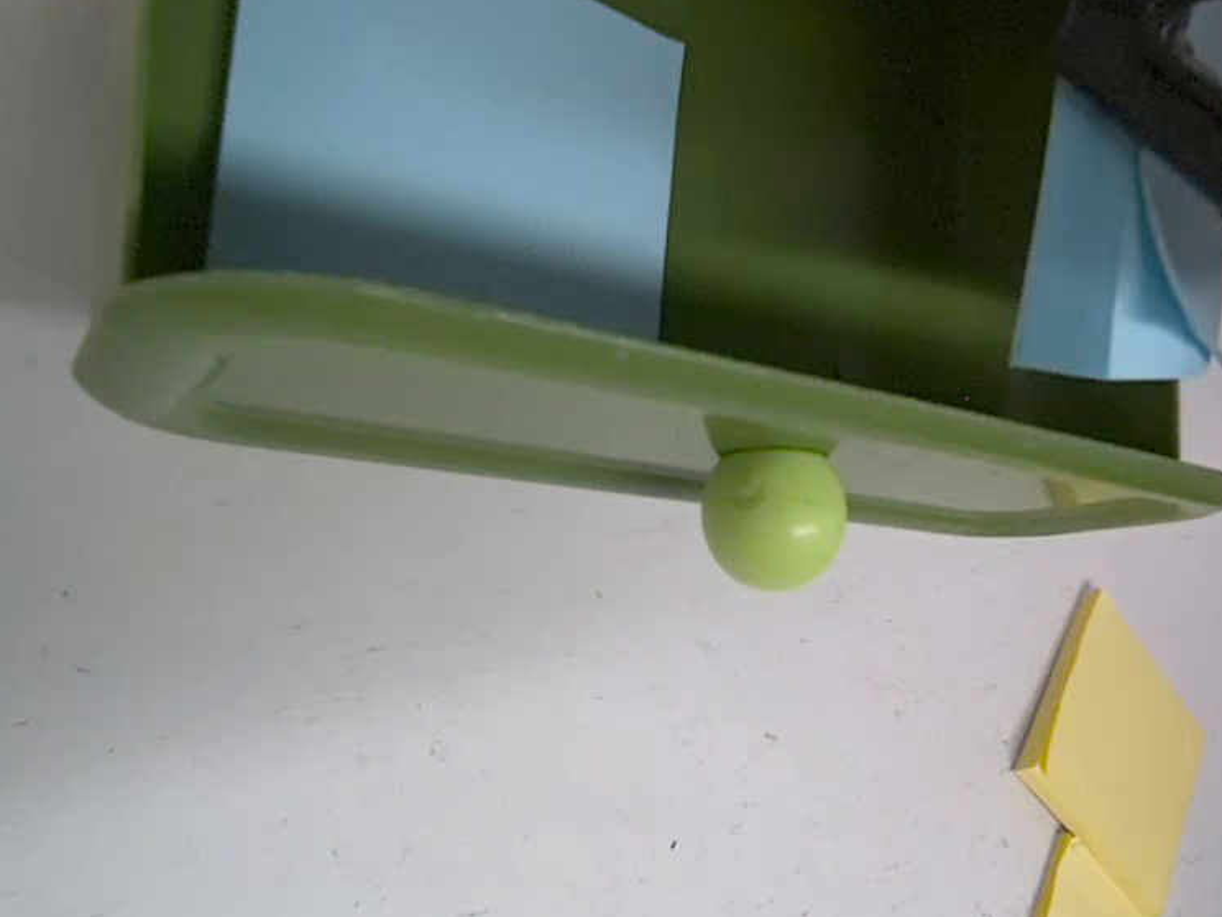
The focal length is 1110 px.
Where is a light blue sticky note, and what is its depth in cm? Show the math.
Pixel: (449, 101)
Edges: (231, 48), (675, 121)
Apparent span = sqrt((675 - 231)**2 + (121 - 48)**2) = 450 px
Real span ~ 7.5 cm
Distance = focal length * real span / apparent span = 1110 * 7.5 / 450 = 18.5 cm
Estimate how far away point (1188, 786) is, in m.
0.409
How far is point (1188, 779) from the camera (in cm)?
40.9
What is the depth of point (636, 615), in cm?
28.1
